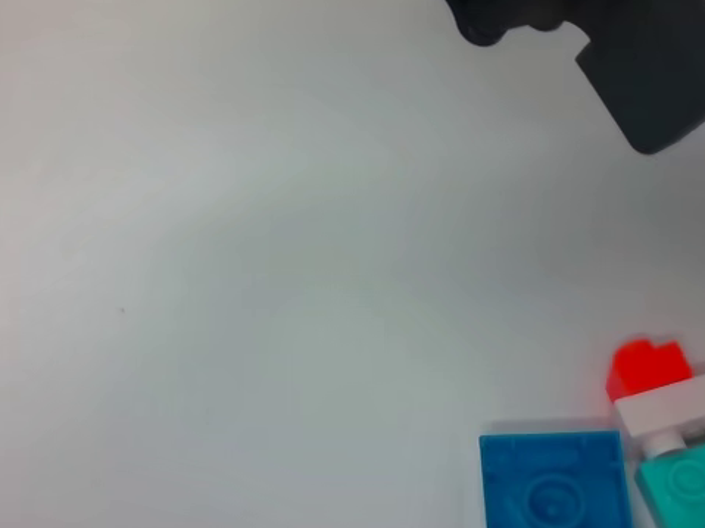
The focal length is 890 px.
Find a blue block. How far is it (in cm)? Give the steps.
Position in the image: (561, 505)
Opposite edges: (484, 512), (629, 500)
Size in the image = sqrt((629 - 484)^2 + (512 - 500)^2) = 145 px
Actual size: about 3.2 cm
Depth = focal length * actual size / size in the image = 890 * 3.2 / 145 = 19.6 cm
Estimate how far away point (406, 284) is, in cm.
24.9
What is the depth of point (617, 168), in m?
0.254
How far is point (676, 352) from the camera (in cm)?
21.3
